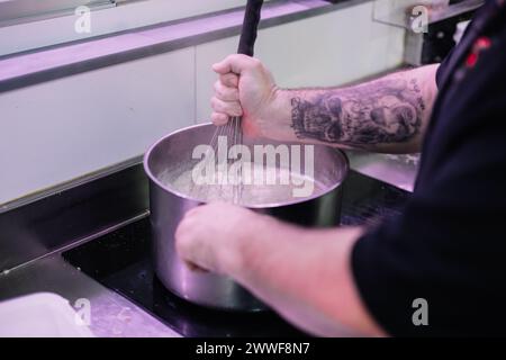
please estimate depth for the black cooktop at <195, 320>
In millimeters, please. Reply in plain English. The black cooktop at <195, 320> lies at roughly 1565 millimeters from the camera.
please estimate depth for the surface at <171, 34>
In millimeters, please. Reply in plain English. The surface at <171, 34> lies at roughly 1774 millimeters from the camera.
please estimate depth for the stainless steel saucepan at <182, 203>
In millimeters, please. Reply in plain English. The stainless steel saucepan at <182, 203> lies at roughly 1492 millimeters from the camera.
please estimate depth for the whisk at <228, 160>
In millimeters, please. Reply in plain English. The whisk at <228, 160> lies at roughly 1740 millimeters from the camera.
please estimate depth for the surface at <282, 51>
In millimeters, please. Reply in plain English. The surface at <282, 51> lies at roughly 1945 millimeters from the camera.
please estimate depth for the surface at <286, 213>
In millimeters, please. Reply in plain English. The surface at <286, 213> lies at roughly 1493 millimeters from the camera.
